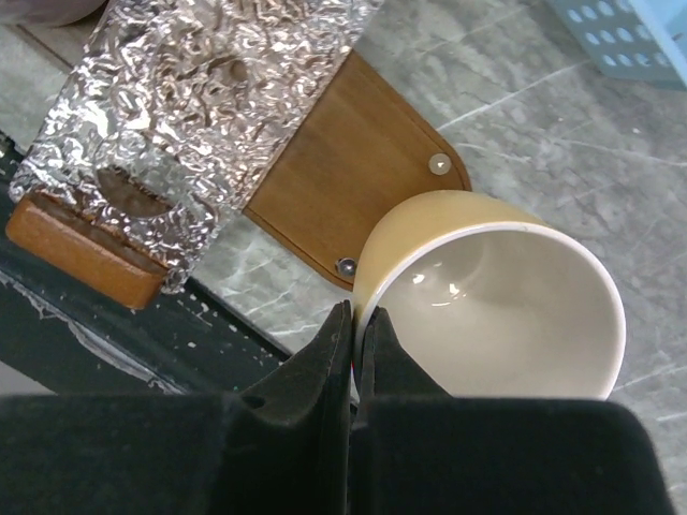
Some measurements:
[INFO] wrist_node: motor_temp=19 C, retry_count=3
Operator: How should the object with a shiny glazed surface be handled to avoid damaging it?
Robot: Hold it firmly but gently by the rim and set it down softly, since it could chip or crack.
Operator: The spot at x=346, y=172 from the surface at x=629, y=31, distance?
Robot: Approximately 14.3 centimeters.
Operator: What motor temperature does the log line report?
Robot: 19 C
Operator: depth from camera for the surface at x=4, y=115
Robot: Approximately 26.3 centimeters.
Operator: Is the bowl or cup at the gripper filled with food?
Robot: No, it looks empty inside.
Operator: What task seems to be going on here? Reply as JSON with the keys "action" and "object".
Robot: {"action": "gripping by the rim, either to lift it or to put it down", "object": "cream and yellow bowl or cup"}
